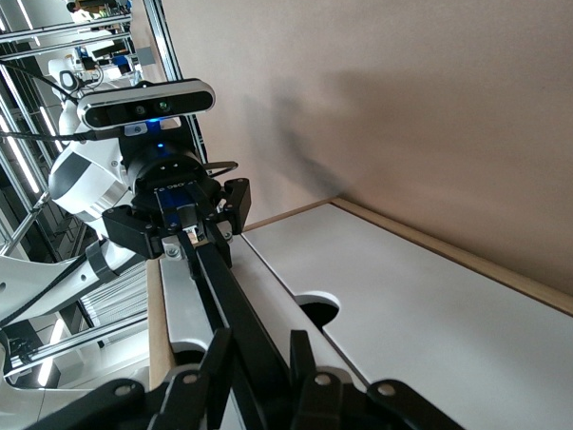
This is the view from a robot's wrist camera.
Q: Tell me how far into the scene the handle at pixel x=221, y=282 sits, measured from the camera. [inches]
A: Maybe 7.9 in.
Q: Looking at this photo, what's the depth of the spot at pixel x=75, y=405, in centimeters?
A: It's about 10.3 cm away.
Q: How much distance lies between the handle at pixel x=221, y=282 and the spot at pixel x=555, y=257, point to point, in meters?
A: That's roughly 0.173 m.
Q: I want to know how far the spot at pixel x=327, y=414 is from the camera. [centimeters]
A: Roughly 9.5 cm from the viewpoint.
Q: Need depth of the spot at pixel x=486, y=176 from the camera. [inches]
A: Around 8.2 in.
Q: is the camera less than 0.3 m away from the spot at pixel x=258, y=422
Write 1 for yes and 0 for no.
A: 1
